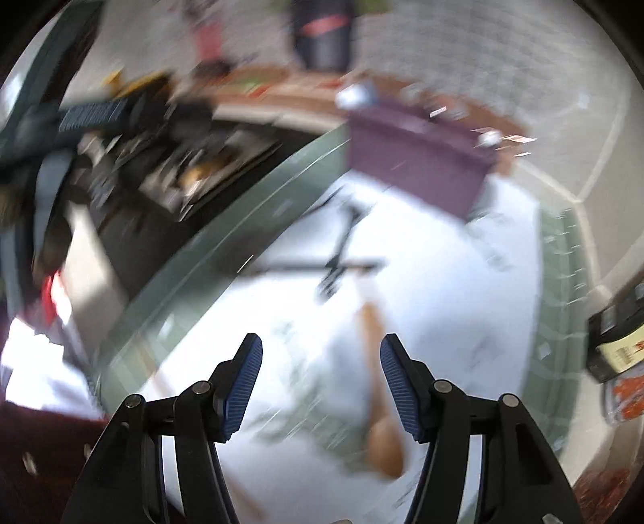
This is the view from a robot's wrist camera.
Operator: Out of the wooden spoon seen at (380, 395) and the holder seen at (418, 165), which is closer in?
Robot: the wooden spoon
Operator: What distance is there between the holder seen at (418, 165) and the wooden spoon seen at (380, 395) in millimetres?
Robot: Looks like 238 millimeters.
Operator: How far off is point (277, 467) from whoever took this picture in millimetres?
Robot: Close to 144 millimeters.
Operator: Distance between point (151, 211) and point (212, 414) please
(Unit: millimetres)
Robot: Somewhere around 356 millimeters.
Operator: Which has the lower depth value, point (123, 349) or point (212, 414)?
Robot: Pretty sure it's point (212, 414).
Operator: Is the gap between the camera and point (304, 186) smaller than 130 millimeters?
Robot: no
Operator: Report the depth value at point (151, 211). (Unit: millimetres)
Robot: Estimated at 302 millimeters.
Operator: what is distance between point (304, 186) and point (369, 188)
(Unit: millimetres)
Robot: Looks like 84 millimeters.
